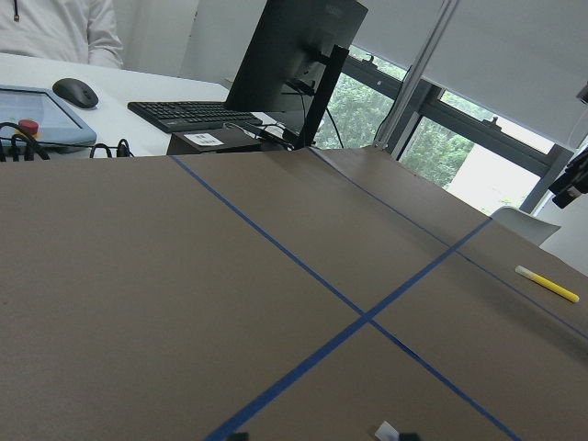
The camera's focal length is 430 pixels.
am i right that the surface at 407,328 is further from camera than the surface at 232,408
Return a boolean.

true

How far off is the surface at 509,233 from whoever took this picture? Use metres. Reply in plain English.

Approximately 1.094m.

At what distance from the camera does the surface at 22,192 appear? Use metres. Reply in plain English.

Roughly 0.462m from the viewpoint.

Compute the depth of the surface at 301,421 in camera coordinates. Use metres. Reply in plain English.

The camera is 0.360m from the surface at 301,421.

Say which is nearer to the lens: the surface at 364,164 or the surface at 215,422. Reply in plain English.

the surface at 215,422

